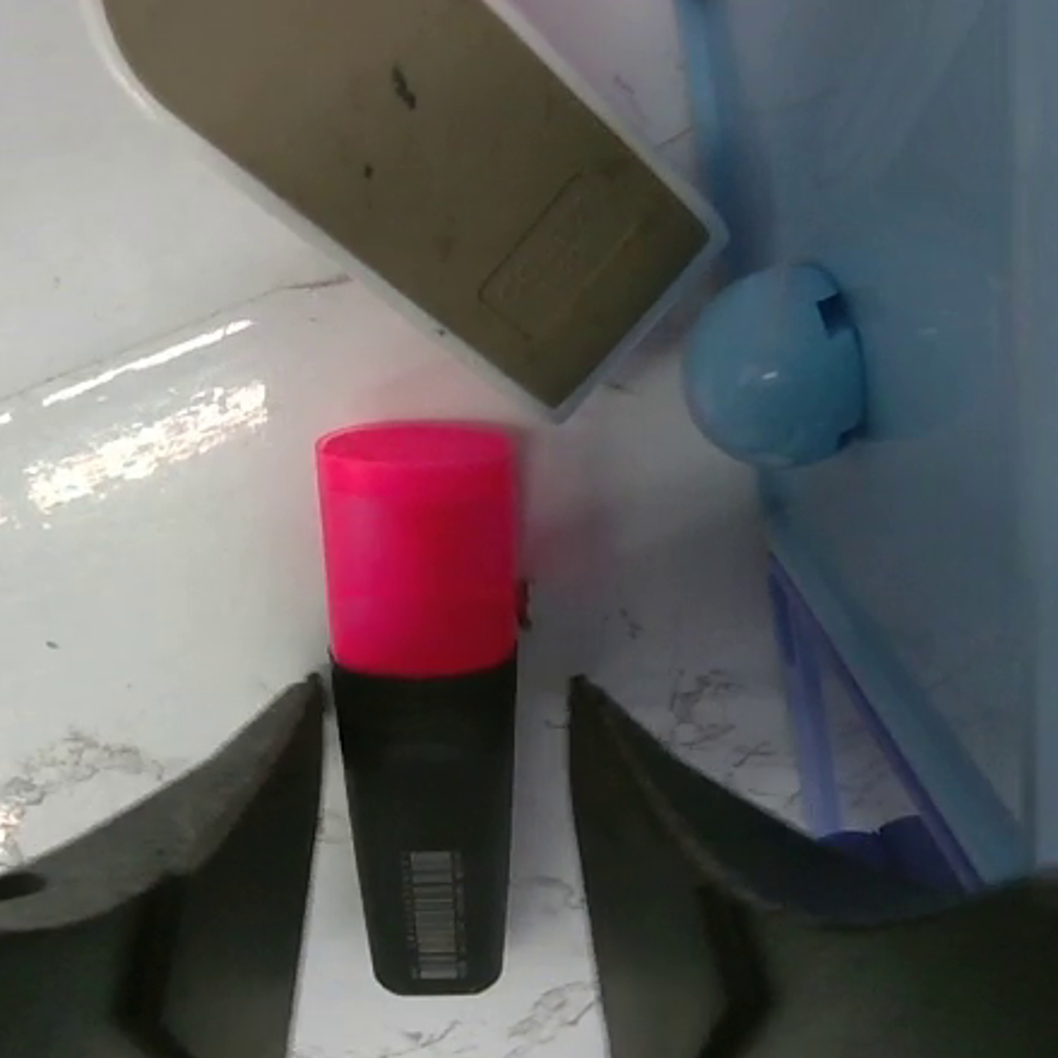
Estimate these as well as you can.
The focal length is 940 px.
Identify whichever of the pink-red cap @ <421, 559> and the violet pen @ <809, 703> lies farther from the camera.

The violet pen

How wide is the light blue ball @ <773, 361> from the gripper's point of view? Give it in centimetres.

1.6 centimetres

Estimate the true distance between the violet pen @ <809, 703> and the beige-grey stapler-like block @ <412, 169>. Give it in centimetres.

10.8 centimetres

